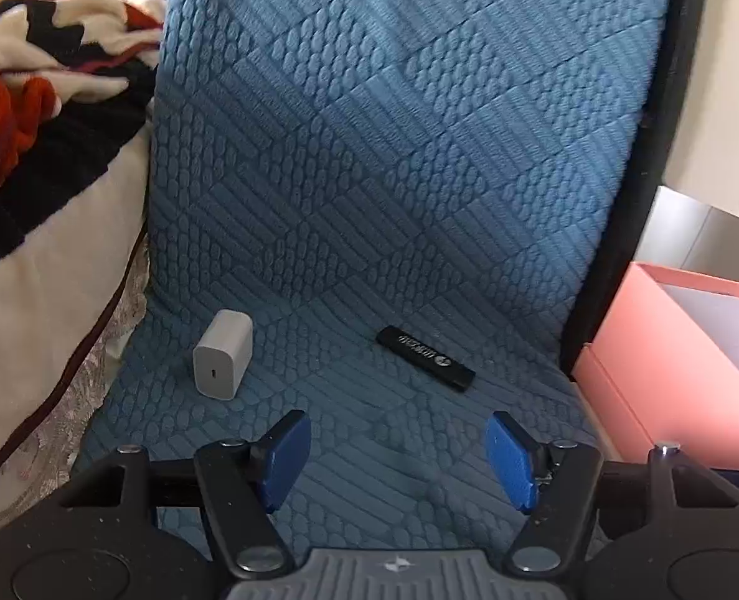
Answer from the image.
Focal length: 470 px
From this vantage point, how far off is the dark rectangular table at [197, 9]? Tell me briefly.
I can't spot any dark rectangular table.
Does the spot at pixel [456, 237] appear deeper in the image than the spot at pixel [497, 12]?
yes
